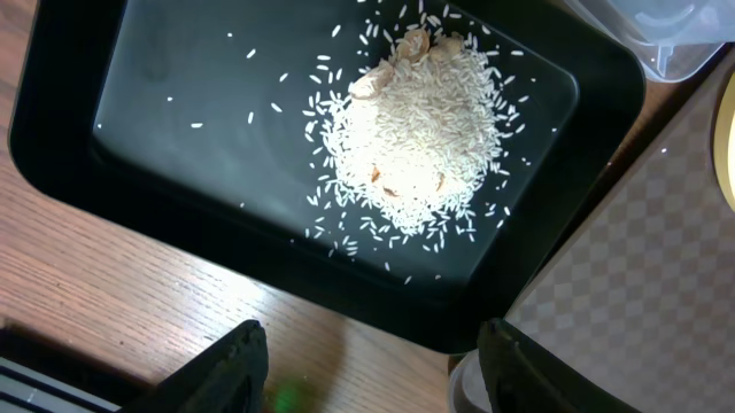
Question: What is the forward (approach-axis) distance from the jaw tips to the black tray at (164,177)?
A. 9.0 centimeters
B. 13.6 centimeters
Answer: B

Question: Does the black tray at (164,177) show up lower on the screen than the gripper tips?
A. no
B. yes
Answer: A

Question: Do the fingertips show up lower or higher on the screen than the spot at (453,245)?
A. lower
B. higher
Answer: A

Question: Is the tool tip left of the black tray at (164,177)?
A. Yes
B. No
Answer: B

